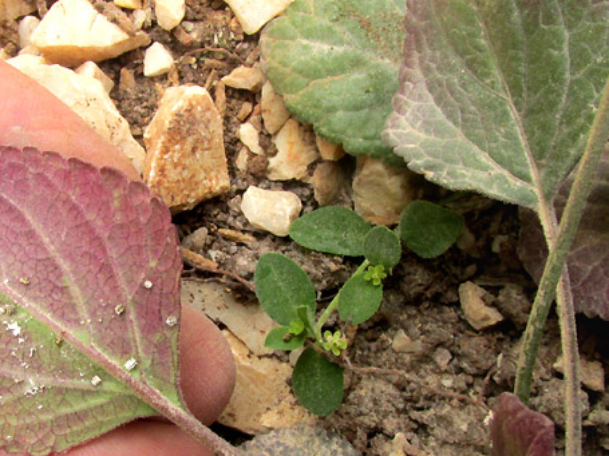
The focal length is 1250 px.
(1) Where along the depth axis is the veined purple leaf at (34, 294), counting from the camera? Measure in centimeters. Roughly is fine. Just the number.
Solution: 16
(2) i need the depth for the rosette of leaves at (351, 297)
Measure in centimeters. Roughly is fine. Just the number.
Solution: 17
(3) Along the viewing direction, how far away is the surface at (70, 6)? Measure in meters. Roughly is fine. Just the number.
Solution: 0.18
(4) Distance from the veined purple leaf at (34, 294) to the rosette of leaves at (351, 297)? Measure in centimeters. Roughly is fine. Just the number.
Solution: 4
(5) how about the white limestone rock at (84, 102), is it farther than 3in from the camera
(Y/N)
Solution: Y.
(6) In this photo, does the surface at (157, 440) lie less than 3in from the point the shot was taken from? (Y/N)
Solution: N.
